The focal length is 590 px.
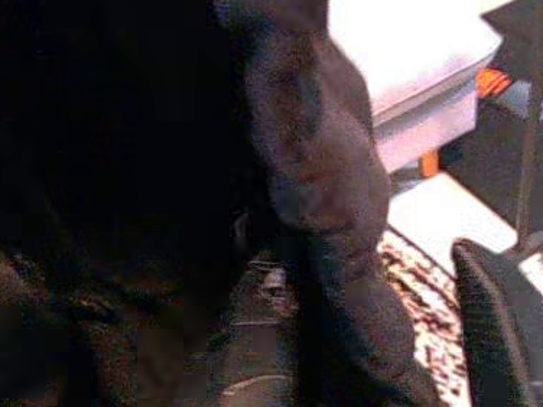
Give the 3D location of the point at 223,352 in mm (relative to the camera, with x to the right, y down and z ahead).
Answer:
(-6, 19, 77)

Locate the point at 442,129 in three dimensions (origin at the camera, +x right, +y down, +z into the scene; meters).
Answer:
(0.294, -0.128, 0.959)

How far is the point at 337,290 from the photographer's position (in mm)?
95

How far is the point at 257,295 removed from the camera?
8.6 cm

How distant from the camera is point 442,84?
910 millimetres

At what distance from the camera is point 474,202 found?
974 millimetres

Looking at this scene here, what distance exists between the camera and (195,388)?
74 mm

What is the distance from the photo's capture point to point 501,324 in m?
0.081

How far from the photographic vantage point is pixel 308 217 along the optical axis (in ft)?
0.291

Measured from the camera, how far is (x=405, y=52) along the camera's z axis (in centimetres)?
88.7

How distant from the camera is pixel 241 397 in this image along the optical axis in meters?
0.071
